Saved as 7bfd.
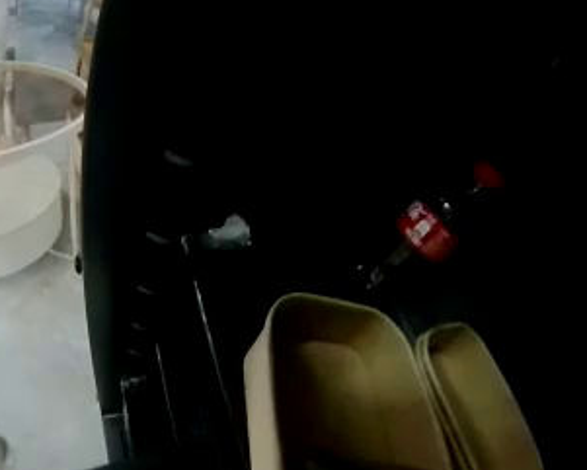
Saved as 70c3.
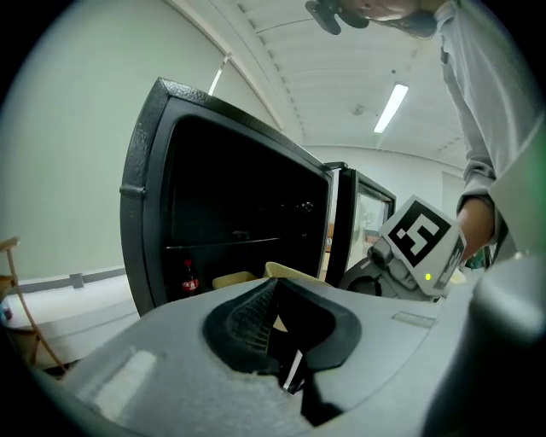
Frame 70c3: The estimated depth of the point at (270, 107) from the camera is 1622 mm.
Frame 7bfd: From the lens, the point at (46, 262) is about 751 mm away.
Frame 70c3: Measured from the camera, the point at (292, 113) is 1991 mm away.
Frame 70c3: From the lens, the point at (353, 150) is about 2587 mm away.
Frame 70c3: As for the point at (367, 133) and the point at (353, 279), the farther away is the point at (367, 133).
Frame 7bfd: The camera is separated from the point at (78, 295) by 731 mm.
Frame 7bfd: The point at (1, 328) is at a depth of 552 mm.
